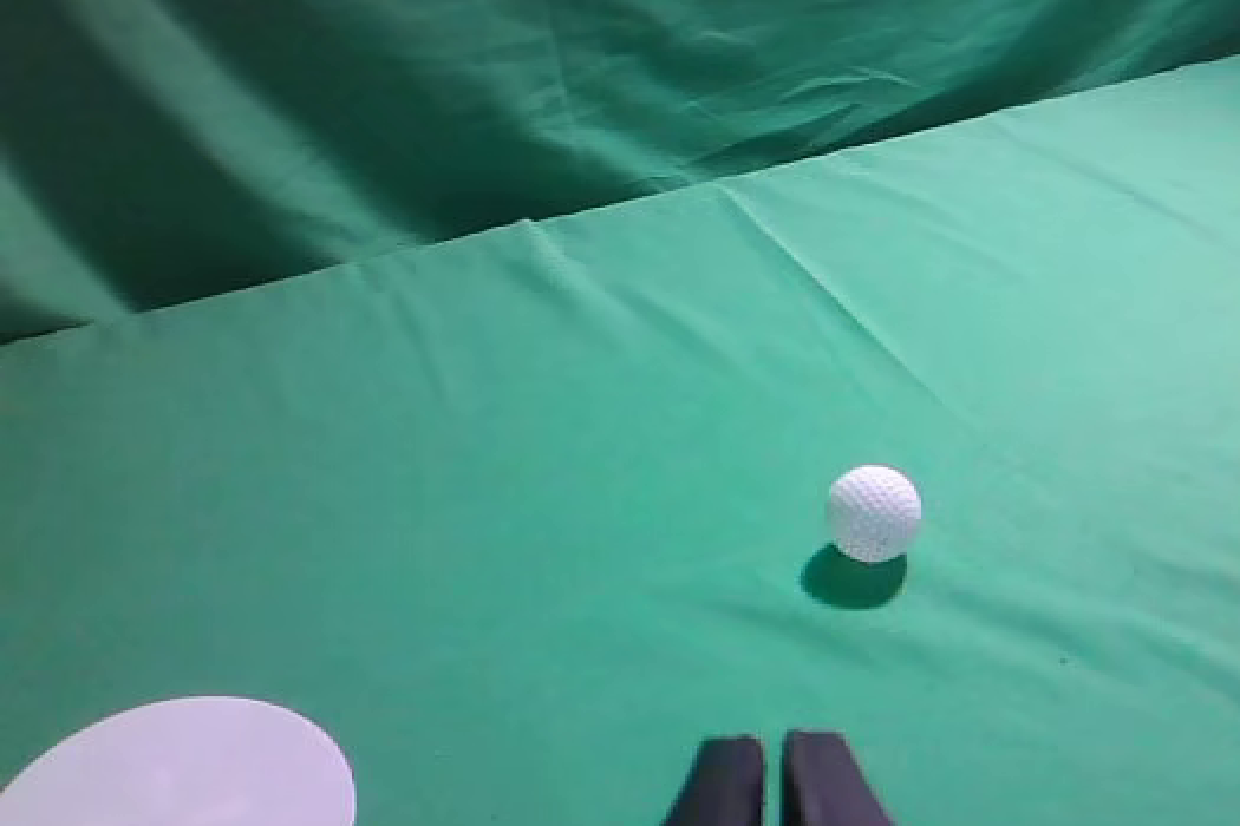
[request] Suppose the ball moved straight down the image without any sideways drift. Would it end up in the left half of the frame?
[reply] no
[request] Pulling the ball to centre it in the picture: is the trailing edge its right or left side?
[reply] right
